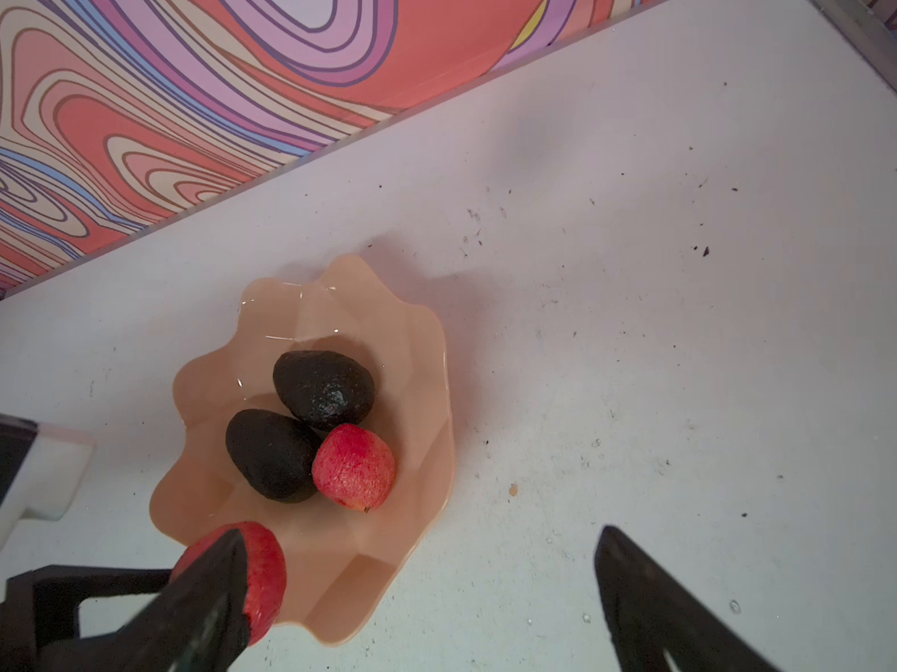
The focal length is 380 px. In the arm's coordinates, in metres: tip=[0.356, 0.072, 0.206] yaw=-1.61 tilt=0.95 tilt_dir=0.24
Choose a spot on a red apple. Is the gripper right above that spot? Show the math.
Red apple: pixel (355, 461)
Spot straight below the gripper: (516, 526)
Offset right in the image ≈ -0.092 m
Offset up in the image ≈ 0.037 m
Image right, in the arm's axes = (cos(yaw), sin(yaw)) = (cos(-1.61), sin(-1.61)) = (-0.039, -0.999)
Image up, in the arm's axes = (-sin(yaw), cos(yaw)) = (0.999, -0.039)
Move = offset right × image right + offset up × image up = -0.092 × (-0.039, -0.999) + 0.037 × (0.999, -0.039) = (0.041, 0.090) m
Target = tip + move = (0.356, 0.072) + (0.041, 0.090) = (0.397, 0.162) m
Length of the move = √(0.041² + 0.090²) = 0.099 m
Lined up (within 0.02 m)? 0.099 ≥ 0.02, so no
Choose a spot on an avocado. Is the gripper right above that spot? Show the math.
Avocado: pixel (325, 385)
Spot straight below the gripper: (516, 526)
Offset right in the image ≈ -0.120 m
Offset up in the image ≈ 0.089 m
Image right, in the arm's axes = (cos(yaw), sin(yaw)) = (cos(-1.61), sin(-1.61)) = (-0.039, -0.999)
Image up, in the arm's axes = (-sin(yaw), cos(yaw)) = (0.999, -0.039)
Move = offset right × image right + offset up × image up = -0.120 × (-0.039, -0.999) + 0.089 × (0.999, -0.039) = (0.094, 0.116) m
Target = tip + move = (0.356, 0.072) + (0.094, 0.116) = (0.450, 0.188) m
Length of the move = √(0.094² + 0.116²) = 0.149 m
Lined up (within 0.02 m)? 0.149 ≥ 0.02, so no
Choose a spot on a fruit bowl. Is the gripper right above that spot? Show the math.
Fruit bowl: pixel (347, 551)
Spot straight below the gripper: (516, 526)
Offset right in the image ≈ -0.116 m
Offset up in the image ≈ -0.014 m
Image right, in the arm's axes = (cos(yaw), sin(yaw)) = (cos(-1.61), sin(-1.61)) = (-0.039, -0.999)
Image up, in the arm's axes = (-sin(yaw), cos(yaw)) = (0.999, -0.039)
Move = offset right × image right + offset up × image up = -0.116 × (-0.039, -0.999) + (-0.014) × (0.999, -0.039) = (-0.009, 0.116) m
Target = tip + move = (0.356, 0.072) + (-0.009, 0.116) = (0.347, 0.188) m
Length of the move = √((-0.009)² + 0.116²) = 0.116 m
Lined up (within 0.02 m)? 0.116 ≥ 0.02, so no
